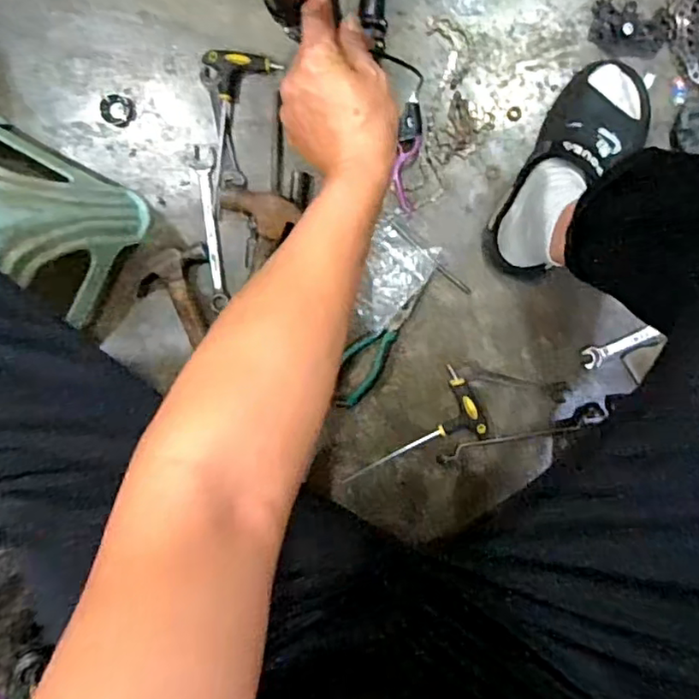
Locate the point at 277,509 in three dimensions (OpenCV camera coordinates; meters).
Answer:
(-0.035, 0.080, 0.335)

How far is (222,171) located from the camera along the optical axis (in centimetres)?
78.1

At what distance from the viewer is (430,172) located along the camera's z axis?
0.733 metres

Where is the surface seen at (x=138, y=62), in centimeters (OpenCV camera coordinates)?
(-27.2, -38.2, 77.9)

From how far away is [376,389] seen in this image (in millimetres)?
800

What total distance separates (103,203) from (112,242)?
0.053 m

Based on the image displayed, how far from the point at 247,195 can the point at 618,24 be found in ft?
1.601

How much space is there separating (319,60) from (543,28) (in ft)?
1.424

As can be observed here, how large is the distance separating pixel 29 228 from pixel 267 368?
0.427m

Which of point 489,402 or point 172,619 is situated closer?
point 172,619

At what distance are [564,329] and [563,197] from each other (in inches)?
8.27

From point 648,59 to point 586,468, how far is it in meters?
0.546

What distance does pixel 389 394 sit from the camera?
2.618 feet

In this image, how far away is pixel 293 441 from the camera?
349mm

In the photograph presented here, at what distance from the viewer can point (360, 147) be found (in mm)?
407

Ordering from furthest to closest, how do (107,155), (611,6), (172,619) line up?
(107,155) → (611,6) → (172,619)

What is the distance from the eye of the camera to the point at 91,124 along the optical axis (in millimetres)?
808

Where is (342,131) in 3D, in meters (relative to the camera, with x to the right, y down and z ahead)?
(-0.003, -0.157, 0.413)

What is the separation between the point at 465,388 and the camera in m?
0.770

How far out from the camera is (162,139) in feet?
2.591

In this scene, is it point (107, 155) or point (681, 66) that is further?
point (107, 155)

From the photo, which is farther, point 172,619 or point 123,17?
point 123,17

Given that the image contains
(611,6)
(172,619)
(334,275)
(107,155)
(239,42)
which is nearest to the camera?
(172,619)
